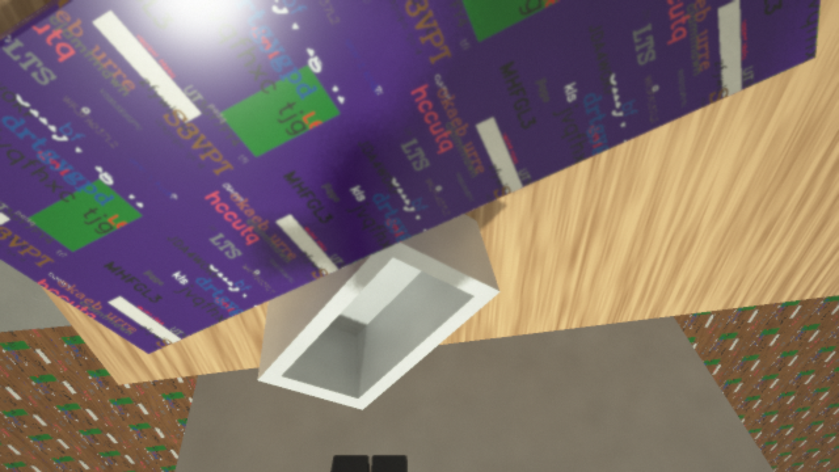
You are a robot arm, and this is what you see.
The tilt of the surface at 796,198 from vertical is 90 degrees.
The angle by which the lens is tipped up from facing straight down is 42 degrees.
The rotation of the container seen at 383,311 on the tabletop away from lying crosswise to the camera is 52 degrees.
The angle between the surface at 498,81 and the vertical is 90 degrees.
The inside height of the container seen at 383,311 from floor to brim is 0.030 m.
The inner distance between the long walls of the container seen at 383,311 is 0.033 m.
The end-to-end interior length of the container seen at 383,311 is 0.068 m.
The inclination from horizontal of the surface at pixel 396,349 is 90 degrees.
